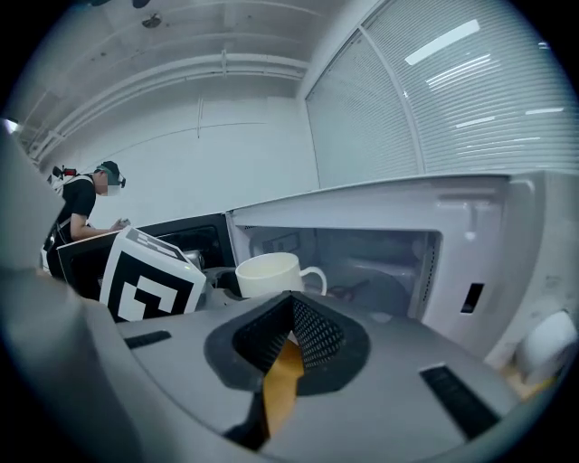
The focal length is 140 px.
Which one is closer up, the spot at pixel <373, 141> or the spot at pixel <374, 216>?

the spot at pixel <374, 216>

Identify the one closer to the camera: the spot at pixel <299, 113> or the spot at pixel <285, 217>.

the spot at pixel <285, 217>

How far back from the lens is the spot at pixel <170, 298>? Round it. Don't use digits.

seven centimetres

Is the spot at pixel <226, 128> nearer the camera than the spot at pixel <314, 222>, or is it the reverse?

the spot at pixel <314, 222>

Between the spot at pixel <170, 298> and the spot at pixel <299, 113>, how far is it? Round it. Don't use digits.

two hundred twenty-nine centimetres

